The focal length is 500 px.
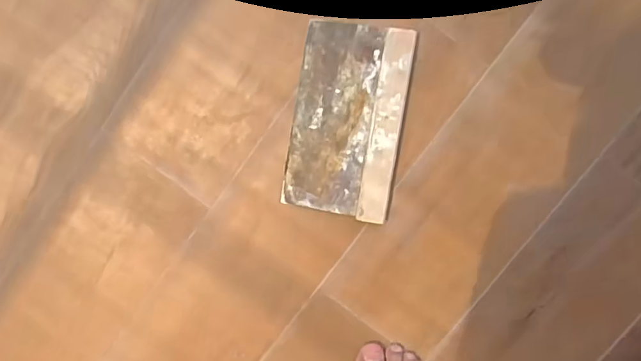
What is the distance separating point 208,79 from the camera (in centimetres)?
54.0

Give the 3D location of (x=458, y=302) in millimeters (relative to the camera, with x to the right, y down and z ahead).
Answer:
(156, 137, 558)

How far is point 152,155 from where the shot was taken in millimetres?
553

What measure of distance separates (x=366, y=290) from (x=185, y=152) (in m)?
0.257

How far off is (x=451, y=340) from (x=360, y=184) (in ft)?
0.689

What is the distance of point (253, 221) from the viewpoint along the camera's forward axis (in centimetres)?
55.8

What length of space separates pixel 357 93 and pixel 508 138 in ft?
0.546

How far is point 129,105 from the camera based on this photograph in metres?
0.549

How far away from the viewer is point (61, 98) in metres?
0.552

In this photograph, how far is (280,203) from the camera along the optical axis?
0.552 m

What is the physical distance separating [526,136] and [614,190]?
0.373 ft

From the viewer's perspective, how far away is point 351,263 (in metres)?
0.561

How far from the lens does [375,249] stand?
556 millimetres

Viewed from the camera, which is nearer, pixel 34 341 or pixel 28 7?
pixel 28 7

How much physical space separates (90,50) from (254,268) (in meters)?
0.300

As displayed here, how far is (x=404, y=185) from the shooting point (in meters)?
0.543

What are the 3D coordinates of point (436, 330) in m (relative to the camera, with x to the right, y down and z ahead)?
(0.132, 0.171, 0.564)

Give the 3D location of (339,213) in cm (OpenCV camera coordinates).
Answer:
(2.1, 3.7, 55.0)

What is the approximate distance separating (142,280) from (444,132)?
0.382 metres
